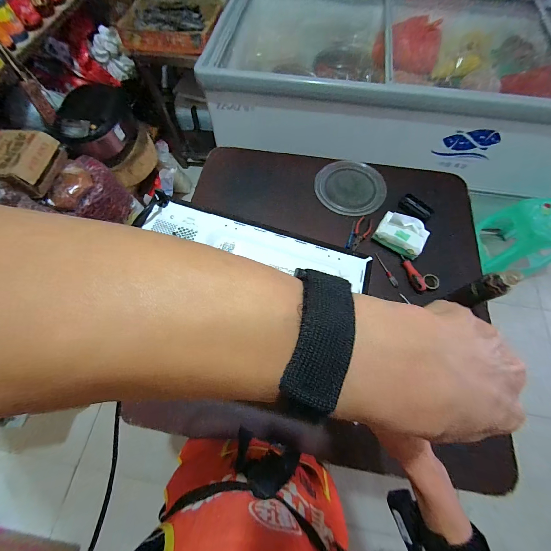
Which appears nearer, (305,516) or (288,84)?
(305,516)

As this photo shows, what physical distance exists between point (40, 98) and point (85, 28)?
0.663 metres

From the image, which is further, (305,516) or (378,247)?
(378,247)

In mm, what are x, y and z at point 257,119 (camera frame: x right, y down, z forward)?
(-99, -895, 1457)

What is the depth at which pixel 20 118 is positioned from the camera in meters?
1.119

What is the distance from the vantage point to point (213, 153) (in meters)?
0.979

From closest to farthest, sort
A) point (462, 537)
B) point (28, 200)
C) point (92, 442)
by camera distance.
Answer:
point (462, 537) < point (28, 200) < point (92, 442)

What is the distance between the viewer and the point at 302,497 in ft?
1.277

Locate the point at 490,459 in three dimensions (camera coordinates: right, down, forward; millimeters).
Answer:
(524, 447, 618)

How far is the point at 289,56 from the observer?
1.739 meters

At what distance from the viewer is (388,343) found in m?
0.109

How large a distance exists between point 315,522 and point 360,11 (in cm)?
227.1

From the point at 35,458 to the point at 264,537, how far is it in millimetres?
1524

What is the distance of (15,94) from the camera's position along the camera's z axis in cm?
108.1

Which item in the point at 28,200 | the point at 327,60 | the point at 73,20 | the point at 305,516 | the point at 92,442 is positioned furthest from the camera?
the point at 327,60

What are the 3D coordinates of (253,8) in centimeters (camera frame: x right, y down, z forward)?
(-13.7, -169.4, 160.7)

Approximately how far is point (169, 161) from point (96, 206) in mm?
612

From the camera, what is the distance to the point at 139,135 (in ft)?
4.442

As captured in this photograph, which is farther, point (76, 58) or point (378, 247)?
point (76, 58)

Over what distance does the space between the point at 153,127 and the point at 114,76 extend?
37.7cm

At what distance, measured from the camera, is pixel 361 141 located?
1.540m

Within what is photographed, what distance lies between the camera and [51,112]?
118.4 centimetres

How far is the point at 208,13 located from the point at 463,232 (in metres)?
1.733
